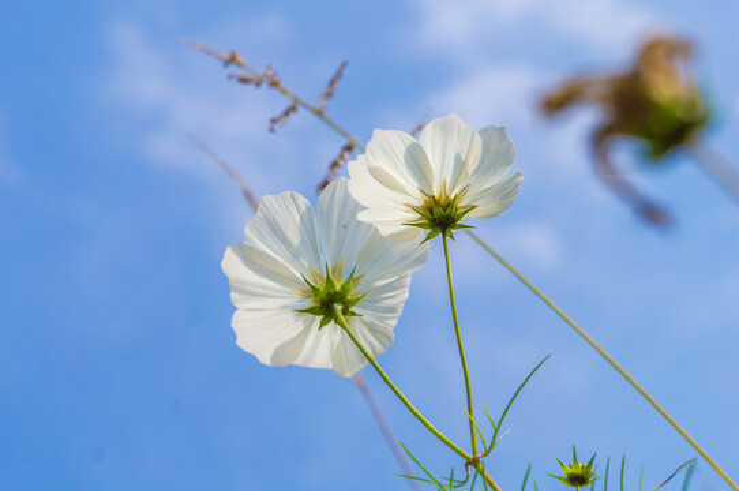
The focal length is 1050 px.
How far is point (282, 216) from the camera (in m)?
0.395
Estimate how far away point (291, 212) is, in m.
0.396
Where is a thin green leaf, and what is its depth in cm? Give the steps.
Pixel: (514, 397)
Edge pixels: (491, 443), (547, 355)
Span in pixels = √((547 − 491)² + (443 − 355)²) = 104 px
True span ≈ 3.5 cm
Depth = focal length × true span / span in pixels = 1050 × 3.5 / 104 = 35.3 cm
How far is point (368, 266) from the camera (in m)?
0.402
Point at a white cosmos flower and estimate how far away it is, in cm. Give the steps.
Pixel: (311, 258)
Edge pixels: (232, 285), (409, 277)
Span in pixels = √((409 − 232)² + (285 − 277)²) = 177 px
True span ≈ 6.7 cm
Depth = focal length × true span / span in pixels = 1050 × 6.7 / 177 = 39.7 cm
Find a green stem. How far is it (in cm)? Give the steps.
Pixel: (458, 343)
Edge pixels: (445, 233), (475, 454)
Span in pixels = √((475 − 445)² + (454 − 233)²) = 223 px
True span ≈ 7.5 cm
Depth = focal length × true span / span in pixels = 1050 × 7.5 / 223 = 35.3 cm
